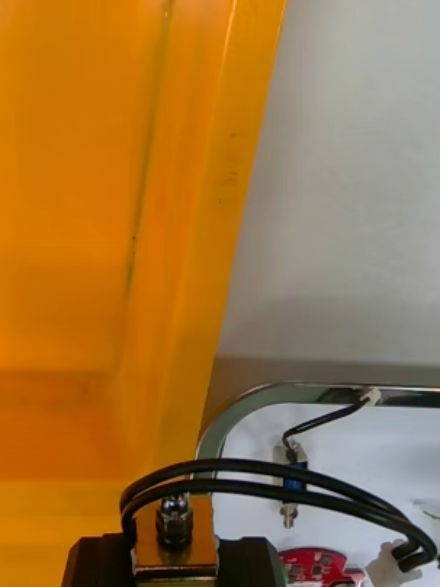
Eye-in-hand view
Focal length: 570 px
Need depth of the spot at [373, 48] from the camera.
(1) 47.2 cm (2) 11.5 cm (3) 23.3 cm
3
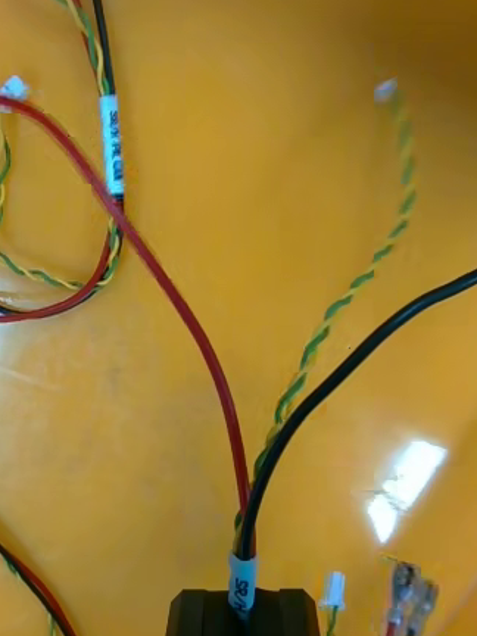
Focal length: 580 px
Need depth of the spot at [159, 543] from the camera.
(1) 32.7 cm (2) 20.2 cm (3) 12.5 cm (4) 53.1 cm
2
